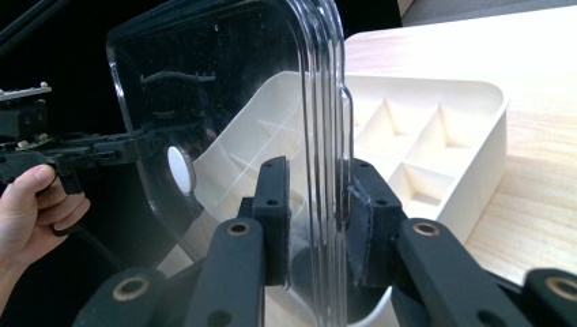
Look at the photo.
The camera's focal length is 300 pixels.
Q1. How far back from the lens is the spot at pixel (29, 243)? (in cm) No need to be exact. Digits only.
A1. 32

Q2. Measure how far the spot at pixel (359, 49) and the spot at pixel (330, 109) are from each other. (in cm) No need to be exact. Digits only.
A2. 45

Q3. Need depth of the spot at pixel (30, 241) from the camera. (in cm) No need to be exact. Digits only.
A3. 32

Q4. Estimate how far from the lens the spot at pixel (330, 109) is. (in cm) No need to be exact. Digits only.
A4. 8

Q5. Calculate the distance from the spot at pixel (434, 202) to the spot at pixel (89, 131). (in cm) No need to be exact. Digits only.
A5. 107

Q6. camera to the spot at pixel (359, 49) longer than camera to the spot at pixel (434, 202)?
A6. Yep.

